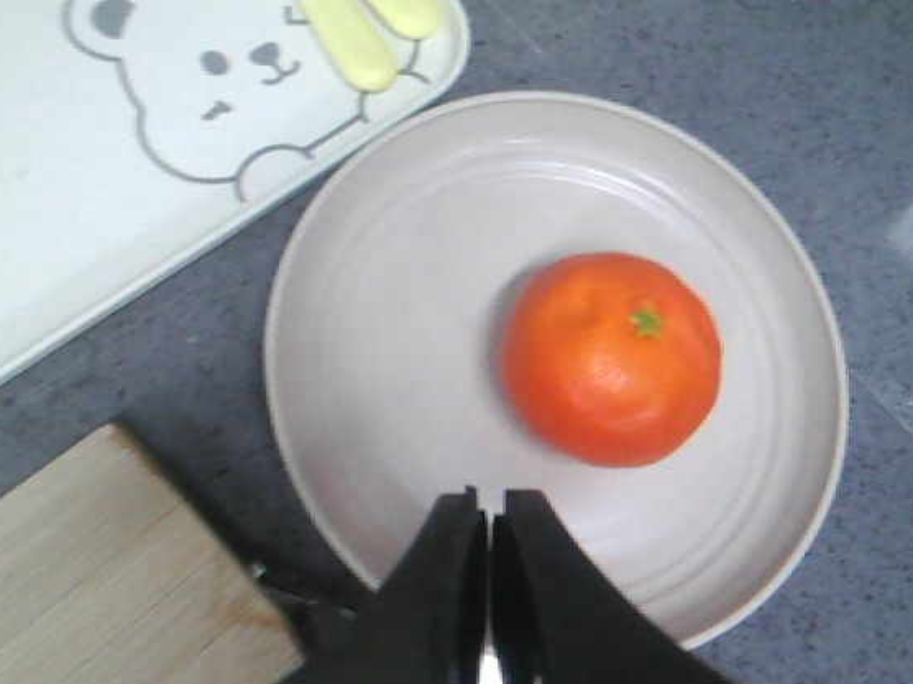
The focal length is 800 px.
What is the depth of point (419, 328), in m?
0.283
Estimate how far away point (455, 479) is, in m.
0.274
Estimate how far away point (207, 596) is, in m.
0.238
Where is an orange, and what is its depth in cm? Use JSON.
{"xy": [611, 351], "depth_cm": 23.7}
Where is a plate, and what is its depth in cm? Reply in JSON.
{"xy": [408, 261], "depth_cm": 28.5}
